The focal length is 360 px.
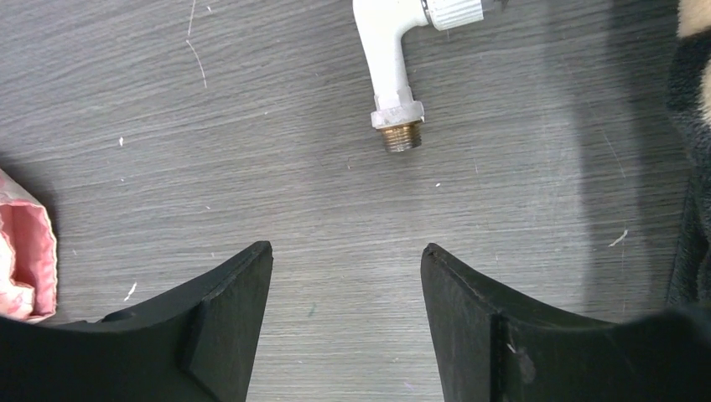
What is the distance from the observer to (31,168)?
27.4 cm

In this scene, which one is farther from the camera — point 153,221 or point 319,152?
point 153,221

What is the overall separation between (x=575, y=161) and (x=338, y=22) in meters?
0.15

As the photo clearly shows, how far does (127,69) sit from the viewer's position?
23.1 cm

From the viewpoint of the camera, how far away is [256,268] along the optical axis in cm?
12.5

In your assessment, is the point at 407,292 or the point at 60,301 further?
the point at 60,301

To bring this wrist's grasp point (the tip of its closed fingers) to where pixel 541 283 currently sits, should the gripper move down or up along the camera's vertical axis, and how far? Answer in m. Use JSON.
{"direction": "down", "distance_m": 0.028}

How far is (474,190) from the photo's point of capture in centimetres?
20.6

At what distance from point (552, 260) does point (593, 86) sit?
96 mm

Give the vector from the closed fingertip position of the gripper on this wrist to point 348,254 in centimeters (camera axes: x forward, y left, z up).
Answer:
(8.7, -0.1, -1.4)

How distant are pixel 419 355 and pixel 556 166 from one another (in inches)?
5.89

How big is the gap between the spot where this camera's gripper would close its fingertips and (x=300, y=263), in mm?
104

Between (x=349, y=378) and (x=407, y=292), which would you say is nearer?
(x=407, y=292)

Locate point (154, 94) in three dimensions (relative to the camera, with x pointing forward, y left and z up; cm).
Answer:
(23.2, 12.7, 7.2)

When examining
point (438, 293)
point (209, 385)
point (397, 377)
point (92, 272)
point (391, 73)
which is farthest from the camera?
point (92, 272)

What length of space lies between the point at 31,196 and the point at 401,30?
0.29 metres

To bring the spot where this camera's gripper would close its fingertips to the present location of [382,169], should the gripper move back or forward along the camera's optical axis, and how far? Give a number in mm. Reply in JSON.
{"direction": "forward", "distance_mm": 65}

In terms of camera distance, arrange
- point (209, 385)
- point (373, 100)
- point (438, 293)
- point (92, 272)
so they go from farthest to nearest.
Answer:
point (92, 272), point (373, 100), point (438, 293), point (209, 385)

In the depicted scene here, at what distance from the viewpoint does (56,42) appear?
236mm

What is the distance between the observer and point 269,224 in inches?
9.55

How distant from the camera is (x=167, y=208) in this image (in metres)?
0.26

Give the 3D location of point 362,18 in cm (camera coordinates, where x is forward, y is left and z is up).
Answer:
(17.4, -0.6, 9.0)

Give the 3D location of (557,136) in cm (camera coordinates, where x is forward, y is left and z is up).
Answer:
(18.9, -10.8, 3.6)

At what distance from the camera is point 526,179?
198 millimetres

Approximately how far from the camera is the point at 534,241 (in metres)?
0.21

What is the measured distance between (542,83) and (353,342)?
20.0 cm

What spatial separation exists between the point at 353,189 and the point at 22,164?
260 mm
